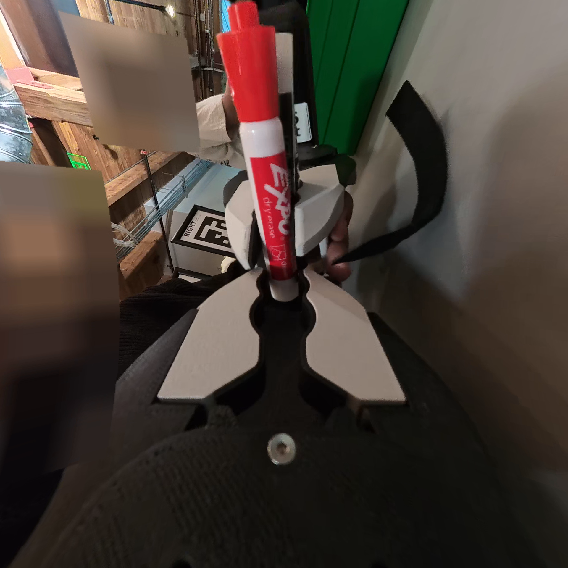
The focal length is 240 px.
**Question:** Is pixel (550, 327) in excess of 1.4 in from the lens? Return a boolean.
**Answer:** True

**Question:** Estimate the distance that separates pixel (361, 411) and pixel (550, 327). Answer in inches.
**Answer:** 2.3

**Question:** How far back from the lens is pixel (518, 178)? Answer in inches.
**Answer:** 3.4

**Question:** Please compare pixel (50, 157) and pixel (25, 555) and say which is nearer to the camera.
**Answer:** pixel (25, 555)

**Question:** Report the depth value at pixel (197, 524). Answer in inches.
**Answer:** 1.6

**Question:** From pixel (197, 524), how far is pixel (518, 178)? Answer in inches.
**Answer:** 5.3

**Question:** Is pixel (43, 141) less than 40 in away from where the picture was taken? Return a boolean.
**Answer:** False

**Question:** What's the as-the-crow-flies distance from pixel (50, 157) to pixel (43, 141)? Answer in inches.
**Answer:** 4.7

